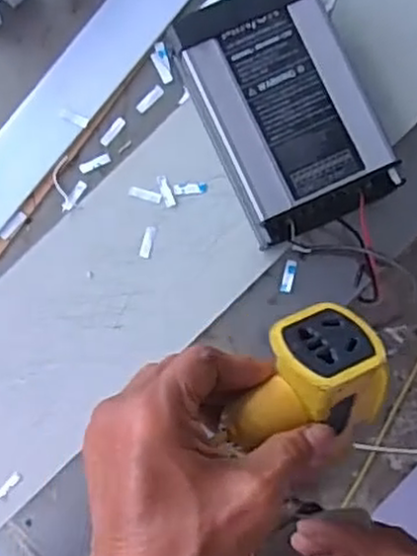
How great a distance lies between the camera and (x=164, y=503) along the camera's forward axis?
296 millimetres

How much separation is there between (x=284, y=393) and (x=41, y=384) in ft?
0.818

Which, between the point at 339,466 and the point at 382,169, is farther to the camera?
the point at 339,466

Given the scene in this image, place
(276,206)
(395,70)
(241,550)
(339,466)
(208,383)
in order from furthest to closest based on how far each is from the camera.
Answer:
(339,466)
(395,70)
(276,206)
(208,383)
(241,550)

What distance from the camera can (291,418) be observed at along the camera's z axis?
1.148ft

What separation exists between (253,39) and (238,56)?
1.7 cm

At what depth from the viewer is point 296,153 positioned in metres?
0.522

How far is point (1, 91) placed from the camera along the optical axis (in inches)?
22.03

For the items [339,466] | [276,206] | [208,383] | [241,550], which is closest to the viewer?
[241,550]

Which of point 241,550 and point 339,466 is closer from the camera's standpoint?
point 241,550

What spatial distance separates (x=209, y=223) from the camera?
56.0 centimetres

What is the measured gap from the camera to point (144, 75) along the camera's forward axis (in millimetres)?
569

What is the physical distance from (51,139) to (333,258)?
0.785 feet

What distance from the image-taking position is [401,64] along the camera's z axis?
1.931ft

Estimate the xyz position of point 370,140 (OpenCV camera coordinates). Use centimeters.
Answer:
(11.5, -9.9, 52.9)

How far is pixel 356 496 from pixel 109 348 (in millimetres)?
909

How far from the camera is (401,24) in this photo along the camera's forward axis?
1.937 feet

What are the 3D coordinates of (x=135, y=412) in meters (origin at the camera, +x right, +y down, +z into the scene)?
(-0.032, 0.058, 0.307)

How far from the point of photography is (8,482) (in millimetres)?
527

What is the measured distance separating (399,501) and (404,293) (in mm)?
370

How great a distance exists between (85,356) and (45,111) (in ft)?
0.638

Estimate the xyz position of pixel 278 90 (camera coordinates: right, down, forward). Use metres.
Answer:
(0.050, -0.136, 0.526)

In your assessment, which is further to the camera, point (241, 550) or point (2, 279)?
point (2, 279)
